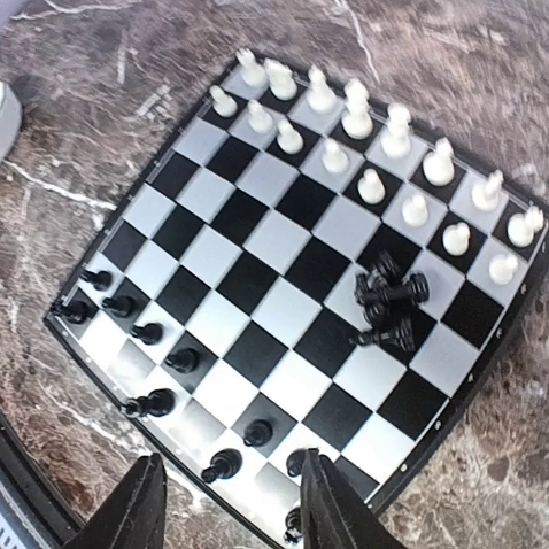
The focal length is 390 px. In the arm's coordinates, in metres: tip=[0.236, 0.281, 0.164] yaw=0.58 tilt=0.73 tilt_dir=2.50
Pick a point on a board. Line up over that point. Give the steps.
Board: at (238, 245)
Going straight down, the gripper lands at: (301, 412)
Error right in the image ≈ -0.038 m
Error up in the image ≈ 0.106 m
Image right, in the arm's axes = (cos(yaw), sin(yaw)) = (cos(0.58), sin(0.58)) = (0.836, 0.548)
Image up, in the arm's axes = (-sin(yaw), cos(yaw)) = (-0.548, 0.836)
Move = error right * image right + error up * image up = -0.038 * (0.836, 0.548) + 0.106 * (-0.548, 0.836) = (-0.090, 0.068) m
Target = tip + move = (0.236, 0.281) + (-0.090, 0.068) = (0.146, 0.349) m
Length of the move = sqrt((-0.090)^2 + 0.068^2) = 0.113 m
Lined up before the move (within 0.02 m)? 0.113 >= 0.02, so no
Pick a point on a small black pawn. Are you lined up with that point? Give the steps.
Small black pawn: at (225, 463)
Going straight down, the gripper lands at: (301, 412)
Error right in the image ≈ -0.045 m
Error up in the image ≈ -0.032 m
Image right, in the arm's axes = (cos(yaw), sin(yaw)) = (cos(0.58), sin(0.58)) = (0.836, 0.548)
Image up, in the arm's axes = (-sin(yaw), cos(yaw)) = (-0.548, 0.836)
Move = error right * image right + error up * image up = -0.045 * (0.836, 0.548) + (-0.032) * (-0.548, 0.836) = (-0.020, -0.051) m
Target = tip + move = (0.236, 0.281) + (-0.020, -0.051) = (0.216, 0.230) m
Length of the move = sqrt((-0.020)^2 + (-0.051)^2) = 0.055 m
Lined up (within 0.02 m)? 0.055 >= 0.02, so no
